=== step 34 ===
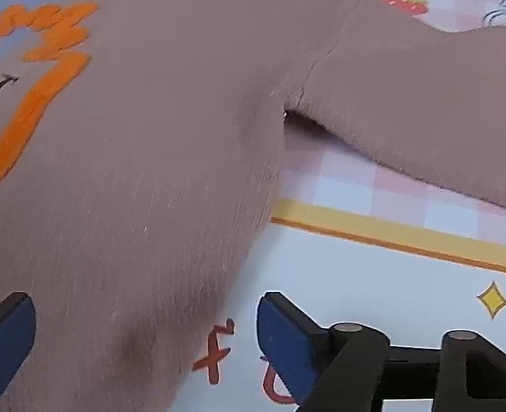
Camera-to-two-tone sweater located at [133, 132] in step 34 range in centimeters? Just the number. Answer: 25.1
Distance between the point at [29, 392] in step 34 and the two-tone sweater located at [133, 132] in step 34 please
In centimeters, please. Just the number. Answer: 13.5
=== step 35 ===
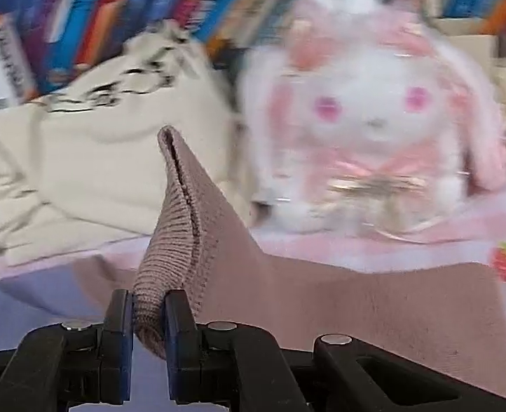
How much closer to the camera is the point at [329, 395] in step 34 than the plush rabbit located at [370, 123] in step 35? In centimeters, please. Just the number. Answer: 27.4
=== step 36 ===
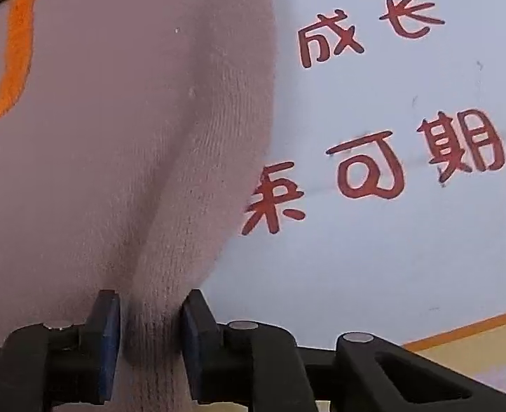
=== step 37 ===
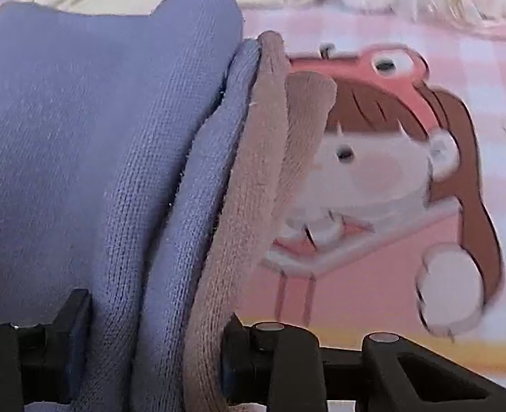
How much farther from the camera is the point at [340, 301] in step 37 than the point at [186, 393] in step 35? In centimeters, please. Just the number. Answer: 14.7
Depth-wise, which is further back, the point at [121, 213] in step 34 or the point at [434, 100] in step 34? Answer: point at [434, 100] in step 34
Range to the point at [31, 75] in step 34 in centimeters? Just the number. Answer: 27.9
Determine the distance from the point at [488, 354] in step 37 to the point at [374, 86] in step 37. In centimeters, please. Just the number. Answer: 18.7
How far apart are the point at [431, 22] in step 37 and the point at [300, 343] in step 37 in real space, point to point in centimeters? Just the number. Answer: 34.2
